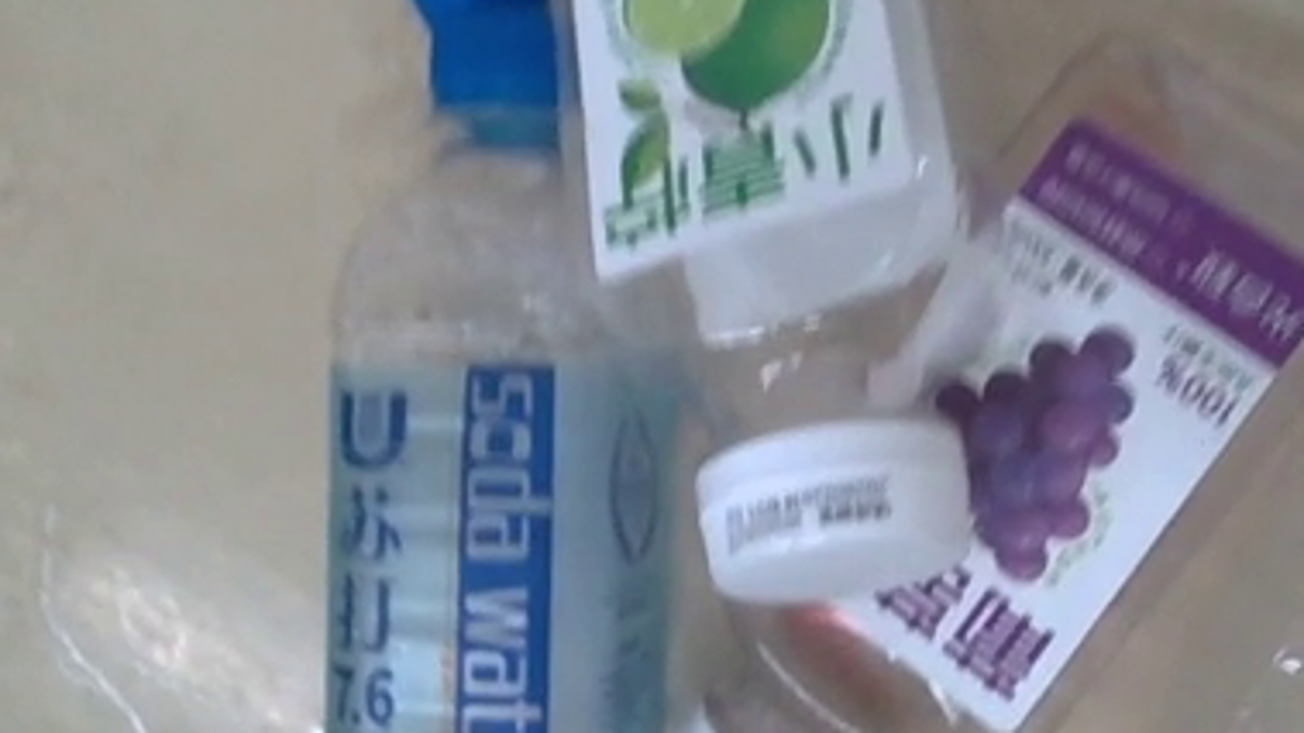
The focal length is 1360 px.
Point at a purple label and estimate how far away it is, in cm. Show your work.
Location: (1119, 201)
Endpoints: (1149, 285), (1207, 199)
Size in the image = √((1207 - 1149)² + (285 - 199)²) = 104 px
Physical size ≈ 1.7 cm
Depth = focal length · physical size / size in the image = 1360 · 1.7 / 104 = 22.2 cm
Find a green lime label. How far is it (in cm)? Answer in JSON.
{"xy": [744, 22], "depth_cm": 21.6}
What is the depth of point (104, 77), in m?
0.299
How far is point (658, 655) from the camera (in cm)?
24.6
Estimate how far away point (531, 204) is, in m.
0.238
